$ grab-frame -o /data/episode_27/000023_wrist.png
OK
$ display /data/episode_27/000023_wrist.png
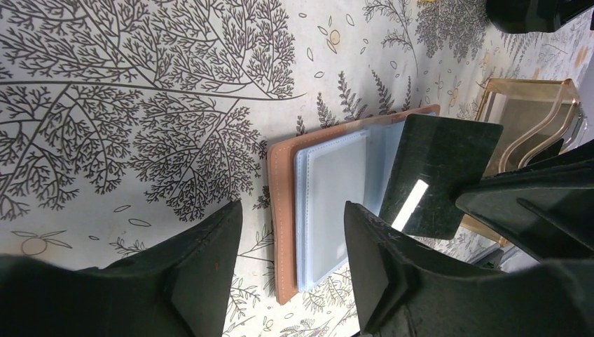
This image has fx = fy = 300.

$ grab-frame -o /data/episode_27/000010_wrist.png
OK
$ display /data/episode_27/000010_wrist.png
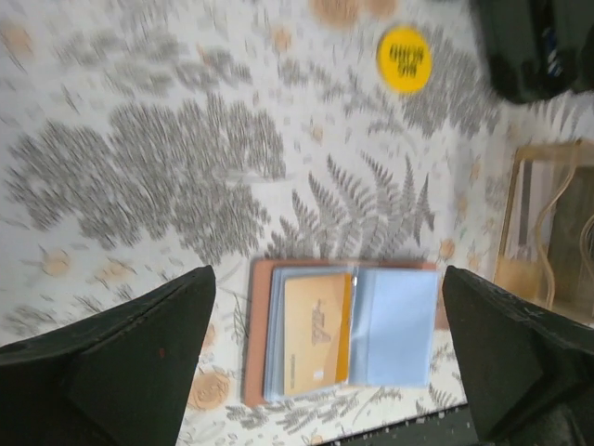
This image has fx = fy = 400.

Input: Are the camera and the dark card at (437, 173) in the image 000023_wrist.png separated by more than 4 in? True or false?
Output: true
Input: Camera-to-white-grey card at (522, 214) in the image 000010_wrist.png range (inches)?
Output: approx. 14.9 in
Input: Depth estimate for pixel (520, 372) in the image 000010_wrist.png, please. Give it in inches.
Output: approx. 3.3 in
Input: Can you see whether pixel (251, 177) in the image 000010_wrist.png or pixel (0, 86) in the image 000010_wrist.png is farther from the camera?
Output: pixel (251, 177) in the image 000010_wrist.png
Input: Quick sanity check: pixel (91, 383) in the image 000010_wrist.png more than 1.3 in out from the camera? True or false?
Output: true
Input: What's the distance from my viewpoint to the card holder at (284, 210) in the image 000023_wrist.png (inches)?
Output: approx. 6.4 in
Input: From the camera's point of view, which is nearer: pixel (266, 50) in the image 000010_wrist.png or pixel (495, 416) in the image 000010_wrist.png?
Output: pixel (495, 416) in the image 000010_wrist.png
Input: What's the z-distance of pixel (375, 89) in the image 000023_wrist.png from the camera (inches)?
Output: approx. 7.7 in
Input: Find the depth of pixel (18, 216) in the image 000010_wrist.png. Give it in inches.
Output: approx. 8.9 in
